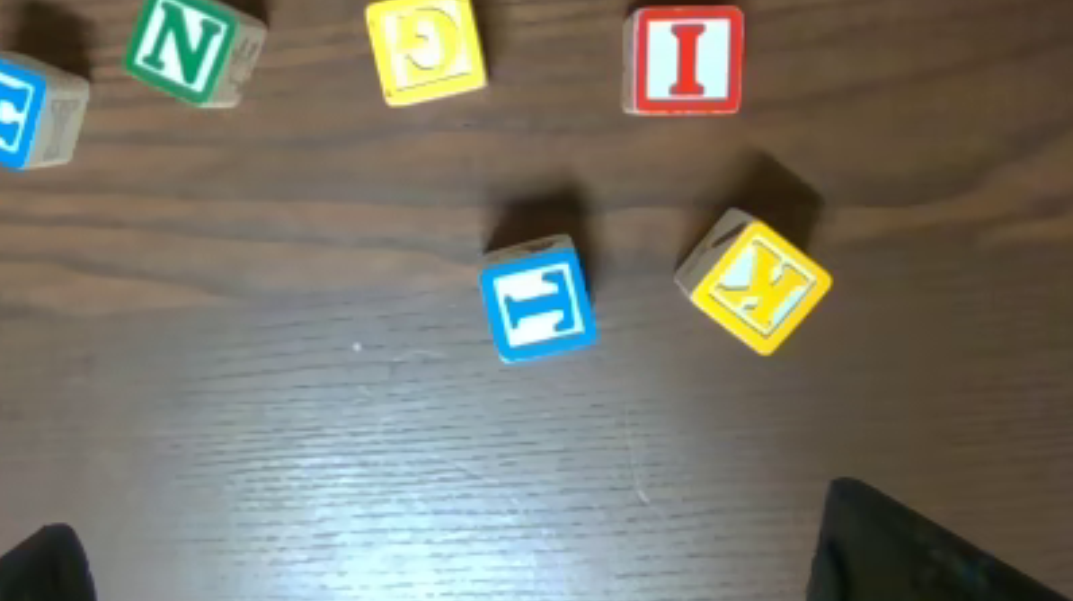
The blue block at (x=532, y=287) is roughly 1.2 inches across.
